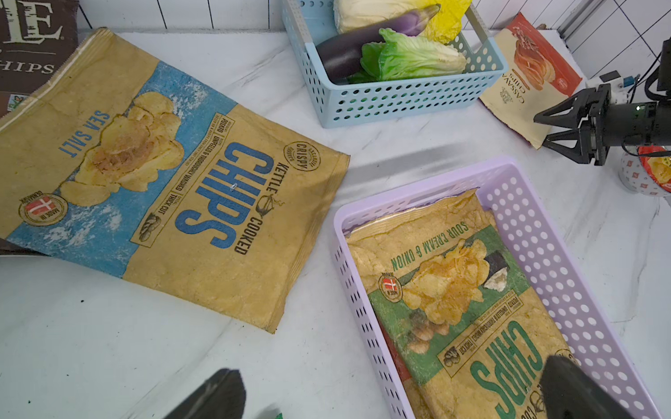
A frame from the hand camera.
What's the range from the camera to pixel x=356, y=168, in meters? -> Its depth is about 0.392 meters.
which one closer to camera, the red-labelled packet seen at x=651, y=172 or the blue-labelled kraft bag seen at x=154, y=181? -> The blue-labelled kraft bag is the nearer one.
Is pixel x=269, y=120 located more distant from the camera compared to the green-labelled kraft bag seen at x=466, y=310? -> yep
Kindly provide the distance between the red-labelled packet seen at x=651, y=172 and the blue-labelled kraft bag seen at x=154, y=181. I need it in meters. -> Just about 0.736 meters.
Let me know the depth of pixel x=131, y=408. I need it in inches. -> Roughly 10.5 inches from the viewpoint.
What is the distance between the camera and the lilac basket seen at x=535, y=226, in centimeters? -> 33.8 centimeters from the camera.
